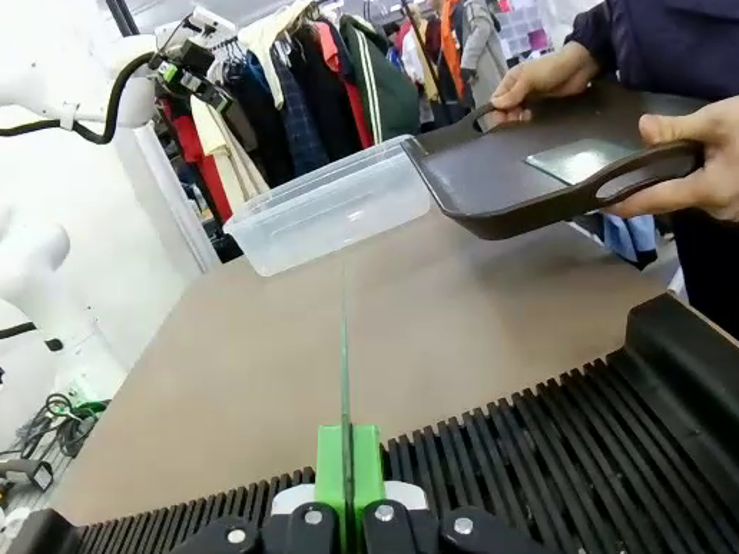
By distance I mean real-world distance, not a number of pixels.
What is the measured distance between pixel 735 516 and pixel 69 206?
2.214 meters

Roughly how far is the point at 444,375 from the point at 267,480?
0.491 ft

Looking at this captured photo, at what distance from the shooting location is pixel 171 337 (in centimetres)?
72.9

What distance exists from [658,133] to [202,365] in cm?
52.1

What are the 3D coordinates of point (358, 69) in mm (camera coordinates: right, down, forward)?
(-33, -761, 1788)

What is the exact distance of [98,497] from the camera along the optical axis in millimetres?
386

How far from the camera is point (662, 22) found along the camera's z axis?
38.5cm

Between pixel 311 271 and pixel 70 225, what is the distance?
161.3 cm

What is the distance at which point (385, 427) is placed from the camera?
34.4 centimetres

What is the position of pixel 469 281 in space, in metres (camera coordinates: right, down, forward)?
(0.100, 0.004, 0.512)

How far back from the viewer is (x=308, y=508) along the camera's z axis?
0.105m

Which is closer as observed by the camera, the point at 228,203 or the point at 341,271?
the point at 341,271

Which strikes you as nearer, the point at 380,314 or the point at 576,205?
the point at 576,205

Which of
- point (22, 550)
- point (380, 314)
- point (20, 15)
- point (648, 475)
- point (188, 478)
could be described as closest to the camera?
point (648, 475)

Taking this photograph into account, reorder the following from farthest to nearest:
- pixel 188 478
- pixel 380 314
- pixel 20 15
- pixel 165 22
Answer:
pixel 165 22
pixel 20 15
pixel 380 314
pixel 188 478

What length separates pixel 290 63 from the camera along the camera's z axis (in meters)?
1.850

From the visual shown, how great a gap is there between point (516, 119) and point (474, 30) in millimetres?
2638

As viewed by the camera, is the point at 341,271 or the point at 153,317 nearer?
the point at 341,271

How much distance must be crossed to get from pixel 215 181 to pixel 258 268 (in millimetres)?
1479

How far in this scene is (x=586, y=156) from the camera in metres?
0.447

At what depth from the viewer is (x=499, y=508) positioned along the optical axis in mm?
220

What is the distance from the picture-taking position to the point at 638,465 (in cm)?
20.9

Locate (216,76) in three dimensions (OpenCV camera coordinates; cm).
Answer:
(-59.1, -80.0, 187.7)
